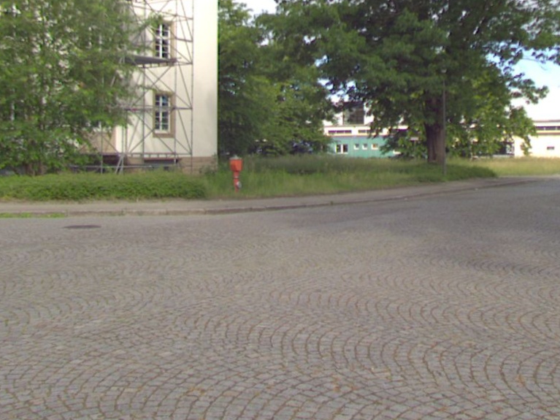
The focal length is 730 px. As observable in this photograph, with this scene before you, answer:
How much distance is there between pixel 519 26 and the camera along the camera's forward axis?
1355 inches

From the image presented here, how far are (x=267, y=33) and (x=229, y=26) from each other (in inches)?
779

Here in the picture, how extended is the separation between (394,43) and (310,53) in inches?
149

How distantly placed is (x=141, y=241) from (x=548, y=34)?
89.1 feet

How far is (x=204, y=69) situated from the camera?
3822 cm

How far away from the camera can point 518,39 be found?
34418mm

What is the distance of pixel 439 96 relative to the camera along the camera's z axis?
3057cm

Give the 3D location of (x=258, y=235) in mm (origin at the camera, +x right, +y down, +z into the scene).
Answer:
(-373, 421, 12957)

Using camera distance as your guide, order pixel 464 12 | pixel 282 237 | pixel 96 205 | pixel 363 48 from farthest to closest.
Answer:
pixel 464 12 > pixel 363 48 > pixel 96 205 > pixel 282 237

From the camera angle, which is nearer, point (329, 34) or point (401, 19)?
point (329, 34)

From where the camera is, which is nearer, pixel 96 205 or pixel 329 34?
pixel 96 205

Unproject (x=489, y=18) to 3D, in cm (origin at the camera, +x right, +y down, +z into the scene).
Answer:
(967, -854, 3268)

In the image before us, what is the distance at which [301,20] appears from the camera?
30415 millimetres

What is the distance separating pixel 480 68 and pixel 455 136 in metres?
28.3

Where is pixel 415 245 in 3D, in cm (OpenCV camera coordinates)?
(213, 53, 1156)

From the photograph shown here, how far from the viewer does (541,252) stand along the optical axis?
1082 cm

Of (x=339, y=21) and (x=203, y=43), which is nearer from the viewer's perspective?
(x=339, y=21)

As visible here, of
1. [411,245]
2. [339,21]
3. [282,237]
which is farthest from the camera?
[339,21]

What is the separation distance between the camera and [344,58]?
2856cm

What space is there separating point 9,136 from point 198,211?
6741 millimetres

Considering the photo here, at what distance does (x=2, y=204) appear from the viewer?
2010 cm

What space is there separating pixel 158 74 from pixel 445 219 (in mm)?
22521

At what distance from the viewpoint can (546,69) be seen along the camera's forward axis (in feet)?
130
